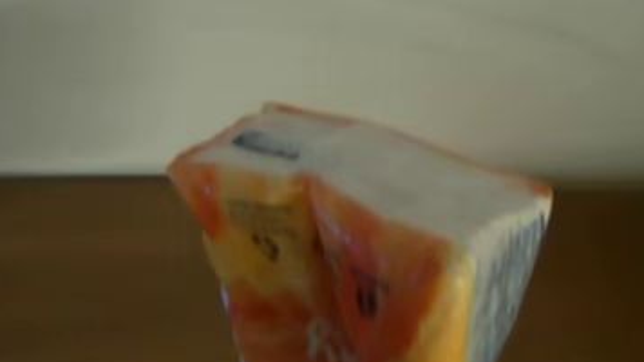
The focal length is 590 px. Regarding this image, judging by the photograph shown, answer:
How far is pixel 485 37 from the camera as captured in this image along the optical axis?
23.8cm

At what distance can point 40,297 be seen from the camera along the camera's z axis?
26.4 centimetres

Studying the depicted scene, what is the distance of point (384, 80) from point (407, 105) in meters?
0.027

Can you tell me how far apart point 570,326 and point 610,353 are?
0.099 ft

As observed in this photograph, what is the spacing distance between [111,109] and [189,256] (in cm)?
7.6

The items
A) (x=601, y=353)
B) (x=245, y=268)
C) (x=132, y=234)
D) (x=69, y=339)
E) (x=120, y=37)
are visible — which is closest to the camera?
(x=245, y=268)

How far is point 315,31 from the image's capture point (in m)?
0.224

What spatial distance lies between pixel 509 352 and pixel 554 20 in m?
0.176

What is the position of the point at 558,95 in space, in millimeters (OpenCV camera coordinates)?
(122, -45, 289)

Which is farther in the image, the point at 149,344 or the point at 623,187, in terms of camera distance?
the point at 623,187

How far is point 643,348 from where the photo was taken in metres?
0.332

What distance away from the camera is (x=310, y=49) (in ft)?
0.768

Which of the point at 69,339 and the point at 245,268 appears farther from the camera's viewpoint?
the point at 69,339

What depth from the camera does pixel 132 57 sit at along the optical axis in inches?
8.92

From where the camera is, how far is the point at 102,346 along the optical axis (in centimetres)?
26.1

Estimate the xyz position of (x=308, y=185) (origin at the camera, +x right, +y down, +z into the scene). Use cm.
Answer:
(-0.2, 0.1, 8.6)

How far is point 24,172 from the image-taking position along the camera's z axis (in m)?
0.285

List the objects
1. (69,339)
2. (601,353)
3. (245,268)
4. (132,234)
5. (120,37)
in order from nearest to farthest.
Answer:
(245,268)
(120,37)
(69,339)
(132,234)
(601,353)

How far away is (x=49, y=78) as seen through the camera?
0.763 feet

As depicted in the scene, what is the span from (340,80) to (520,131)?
0.403ft

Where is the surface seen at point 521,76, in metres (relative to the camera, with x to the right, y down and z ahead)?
(0.095, -0.050, 0.269)

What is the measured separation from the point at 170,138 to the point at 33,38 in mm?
80

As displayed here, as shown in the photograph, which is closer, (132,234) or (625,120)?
(132,234)
